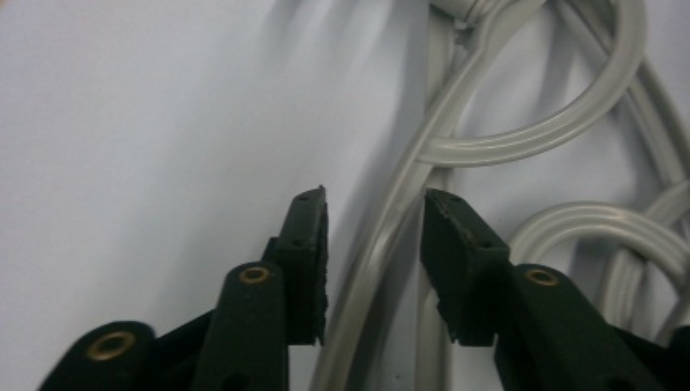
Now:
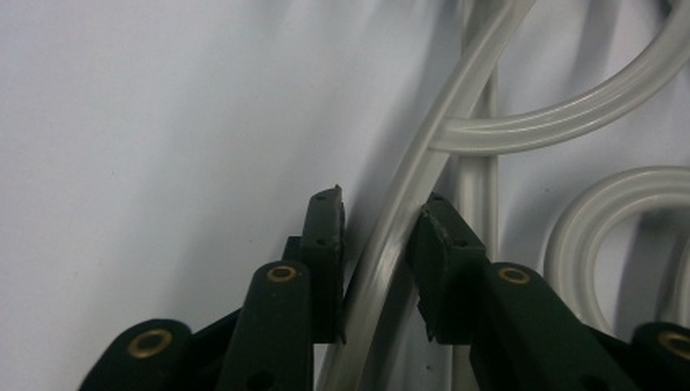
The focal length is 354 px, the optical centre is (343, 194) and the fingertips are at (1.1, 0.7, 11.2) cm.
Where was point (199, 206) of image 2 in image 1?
[196, 215]
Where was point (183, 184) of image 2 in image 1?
[182, 195]
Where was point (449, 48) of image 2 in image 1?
[418, 92]
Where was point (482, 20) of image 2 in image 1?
[459, 60]
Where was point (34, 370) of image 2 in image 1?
[30, 374]
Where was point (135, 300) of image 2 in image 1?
[130, 303]
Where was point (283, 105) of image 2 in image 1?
[282, 130]
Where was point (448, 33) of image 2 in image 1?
[417, 80]
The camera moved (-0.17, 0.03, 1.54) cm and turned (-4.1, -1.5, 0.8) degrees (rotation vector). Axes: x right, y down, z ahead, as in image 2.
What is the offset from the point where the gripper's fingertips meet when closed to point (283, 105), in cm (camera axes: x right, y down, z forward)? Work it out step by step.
In image 1: (282, 130)
Lens distortion: small
With the camera's turn undone = (282, 130) rotated by (4.1, 1.5, -0.8) degrees = (290, 105)
Disparity in x = 290 - 283 = 7 px, too small to triangulate
Depth ≈ 13.6 cm
Right of the camera = (x - centre x) · depth / focal length = (283 - 343) · 13.6 / 354 = -2.3 cm
Down from the camera = (y - centre y) · depth / focal length = (105 - 194) · 13.6 / 354 = -3.4 cm
Offset = (right, down, depth) - fingertips = (-2.3, -3.4, 13.6) - (1.1, 0.7, 11.2) = (-3.4, -4.1, 2.4) cm
Between the fingers? no
